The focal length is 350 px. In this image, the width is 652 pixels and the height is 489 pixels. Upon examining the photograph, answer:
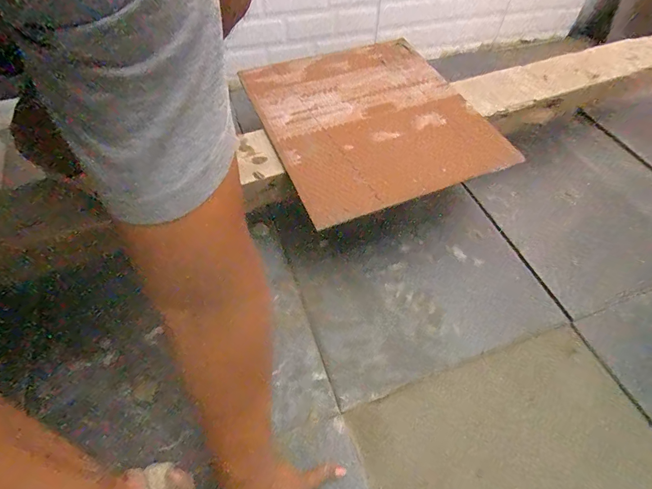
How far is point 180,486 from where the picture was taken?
312 mm

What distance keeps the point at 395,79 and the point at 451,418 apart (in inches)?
22.04

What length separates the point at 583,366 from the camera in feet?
1.65

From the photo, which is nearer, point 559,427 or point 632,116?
point 559,427

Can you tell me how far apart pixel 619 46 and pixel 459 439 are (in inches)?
33.22

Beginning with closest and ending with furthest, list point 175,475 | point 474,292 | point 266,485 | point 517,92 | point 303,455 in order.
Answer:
point 175,475
point 266,485
point 303,455
point 474,292
point 517,92

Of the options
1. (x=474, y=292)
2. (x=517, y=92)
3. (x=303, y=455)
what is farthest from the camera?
(x=517, y=92)

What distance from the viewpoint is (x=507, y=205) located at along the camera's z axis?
2.577ft

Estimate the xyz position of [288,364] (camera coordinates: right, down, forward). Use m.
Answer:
(-0.054, 0.171, 0.504)

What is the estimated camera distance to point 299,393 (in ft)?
1.59

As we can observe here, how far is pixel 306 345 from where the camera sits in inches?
20.70

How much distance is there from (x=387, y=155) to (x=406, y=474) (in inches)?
17.31

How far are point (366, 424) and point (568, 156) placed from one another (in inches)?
27.06

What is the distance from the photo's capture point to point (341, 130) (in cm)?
57.4

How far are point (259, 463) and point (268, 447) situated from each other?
0.02 m

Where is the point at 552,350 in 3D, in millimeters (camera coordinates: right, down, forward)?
(334, 157, 517)

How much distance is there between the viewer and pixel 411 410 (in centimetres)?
47.8

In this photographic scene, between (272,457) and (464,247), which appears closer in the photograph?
(272,457)

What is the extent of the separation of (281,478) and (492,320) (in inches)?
14.55

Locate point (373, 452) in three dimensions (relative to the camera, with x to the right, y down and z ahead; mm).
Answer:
(61, 263, 445)

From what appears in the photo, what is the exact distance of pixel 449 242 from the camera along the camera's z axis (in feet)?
2.01

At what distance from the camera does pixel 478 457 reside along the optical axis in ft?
1.47

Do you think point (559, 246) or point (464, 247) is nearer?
point (464, 247)
